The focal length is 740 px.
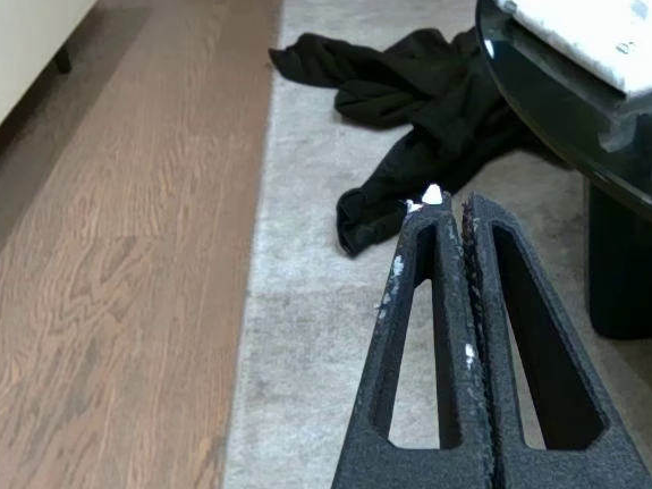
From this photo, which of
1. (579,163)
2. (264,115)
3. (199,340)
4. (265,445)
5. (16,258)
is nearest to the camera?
(579,163)

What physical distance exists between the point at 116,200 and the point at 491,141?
2.078ft

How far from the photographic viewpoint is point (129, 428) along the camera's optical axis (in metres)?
0.913

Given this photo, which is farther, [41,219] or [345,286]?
[41,219]

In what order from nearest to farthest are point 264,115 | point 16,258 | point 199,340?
point 199,340
point 16,258
point 264,115

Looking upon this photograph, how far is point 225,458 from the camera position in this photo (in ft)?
2.836

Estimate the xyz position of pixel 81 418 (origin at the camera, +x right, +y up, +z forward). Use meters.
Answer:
(-0.299, -0.212, 0.932)

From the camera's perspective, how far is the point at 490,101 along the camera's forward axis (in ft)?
4.114

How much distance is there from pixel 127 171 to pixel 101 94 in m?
0.297

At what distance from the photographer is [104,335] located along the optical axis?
3.388ft

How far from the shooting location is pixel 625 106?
23.71 inches

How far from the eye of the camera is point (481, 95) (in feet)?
4.139

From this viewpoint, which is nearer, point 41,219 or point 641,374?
point 641,374

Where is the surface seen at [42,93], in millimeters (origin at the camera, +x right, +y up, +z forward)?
(-574, 305, 1563)

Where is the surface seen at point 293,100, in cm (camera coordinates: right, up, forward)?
(-6.6, 28.0, 146.9)

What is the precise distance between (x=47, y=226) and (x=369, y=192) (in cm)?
51.6

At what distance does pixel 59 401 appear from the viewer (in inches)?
37.55

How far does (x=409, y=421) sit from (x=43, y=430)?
1.444 ft

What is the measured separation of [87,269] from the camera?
3.736 feet

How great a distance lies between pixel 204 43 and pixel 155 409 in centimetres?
99.7

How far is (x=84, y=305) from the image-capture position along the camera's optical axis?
107.9cm

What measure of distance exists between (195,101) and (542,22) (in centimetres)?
93.1
